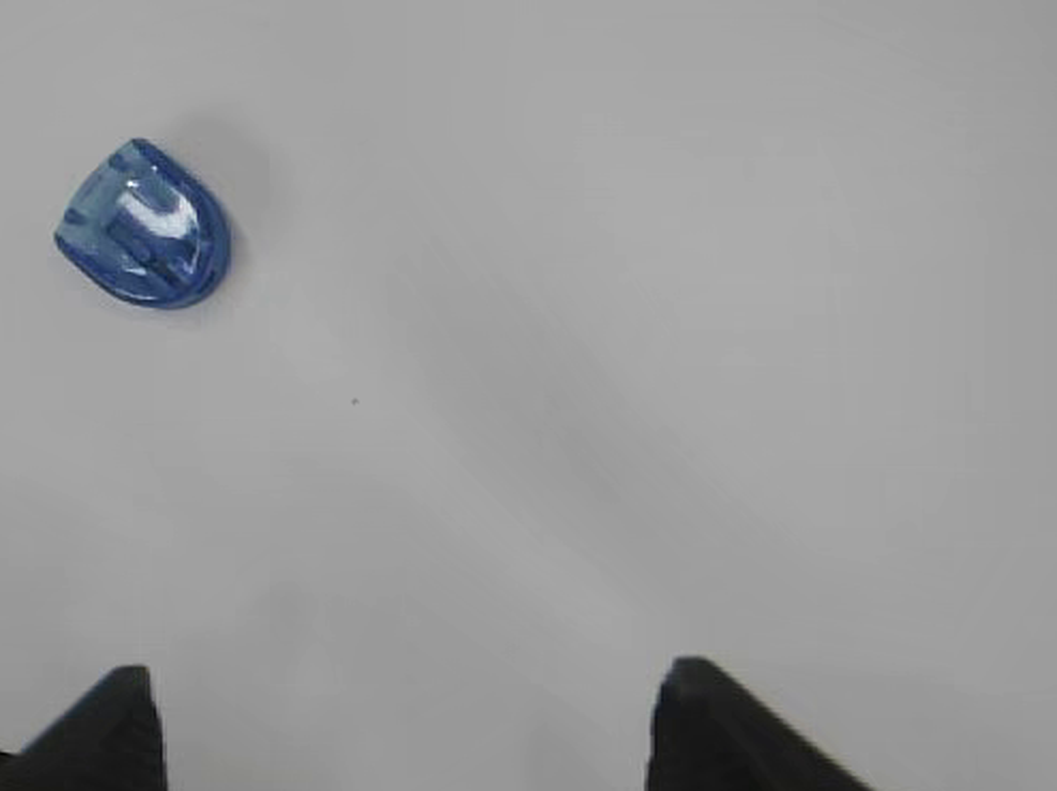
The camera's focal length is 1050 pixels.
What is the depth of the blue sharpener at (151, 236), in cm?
26.1
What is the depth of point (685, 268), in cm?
27.5
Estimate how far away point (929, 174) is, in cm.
26.9
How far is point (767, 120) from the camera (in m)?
0.270
